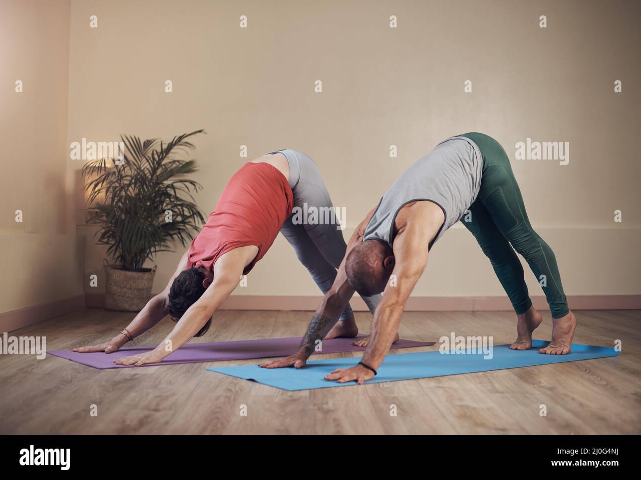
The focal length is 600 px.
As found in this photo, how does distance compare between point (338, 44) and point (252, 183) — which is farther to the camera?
point (338, 44)

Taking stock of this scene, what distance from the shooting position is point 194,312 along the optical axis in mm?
2442

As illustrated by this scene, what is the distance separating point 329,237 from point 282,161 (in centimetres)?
48

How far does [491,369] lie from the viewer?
260cm

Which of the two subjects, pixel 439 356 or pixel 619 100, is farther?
pixel 619 100

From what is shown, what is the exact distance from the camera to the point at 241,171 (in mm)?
3155

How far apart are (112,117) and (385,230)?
3.65 metres

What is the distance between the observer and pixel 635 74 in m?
5.46

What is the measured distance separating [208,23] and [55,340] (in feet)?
10.5

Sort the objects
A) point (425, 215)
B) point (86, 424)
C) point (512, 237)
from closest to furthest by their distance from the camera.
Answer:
point (86, 424) → point (425, 215) → point (512, 237)

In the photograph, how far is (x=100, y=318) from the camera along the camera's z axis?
4367 mm

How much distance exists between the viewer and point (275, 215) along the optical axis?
3.00 meters

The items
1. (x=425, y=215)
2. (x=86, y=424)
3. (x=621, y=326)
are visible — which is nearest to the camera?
(x=86, y=424)

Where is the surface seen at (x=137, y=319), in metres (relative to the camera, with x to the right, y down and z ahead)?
(-0.85, 0.37, 2.79)

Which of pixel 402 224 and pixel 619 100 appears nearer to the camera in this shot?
pixel 402 224

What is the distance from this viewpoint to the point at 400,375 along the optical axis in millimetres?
2419

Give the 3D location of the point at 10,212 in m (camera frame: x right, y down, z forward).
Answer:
(-2.01, -0.18, 3.90)

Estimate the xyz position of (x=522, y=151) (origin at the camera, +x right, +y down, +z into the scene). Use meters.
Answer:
(1.82, -0.80, 5.39)

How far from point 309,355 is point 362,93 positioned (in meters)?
3.34

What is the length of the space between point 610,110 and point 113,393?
506 cm

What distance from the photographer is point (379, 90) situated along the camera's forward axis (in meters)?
5.34

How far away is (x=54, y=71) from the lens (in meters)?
4.83

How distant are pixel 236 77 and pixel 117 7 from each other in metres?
1.21
